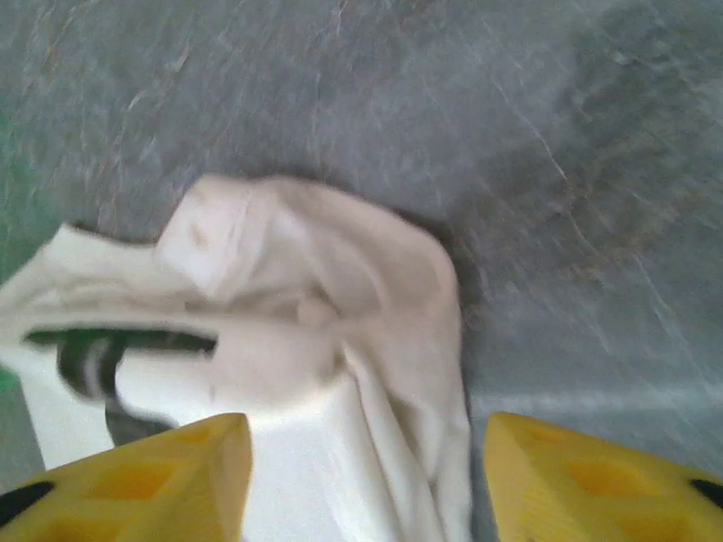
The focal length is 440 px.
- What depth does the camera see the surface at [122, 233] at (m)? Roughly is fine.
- Approximately 0.21 m.
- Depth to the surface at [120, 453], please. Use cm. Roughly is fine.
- Its depth is about 7 cm.
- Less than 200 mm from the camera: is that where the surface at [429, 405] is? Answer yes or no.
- Yes.
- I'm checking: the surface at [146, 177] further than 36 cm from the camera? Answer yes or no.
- No.
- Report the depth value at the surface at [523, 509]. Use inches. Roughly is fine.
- Close to 3 in.
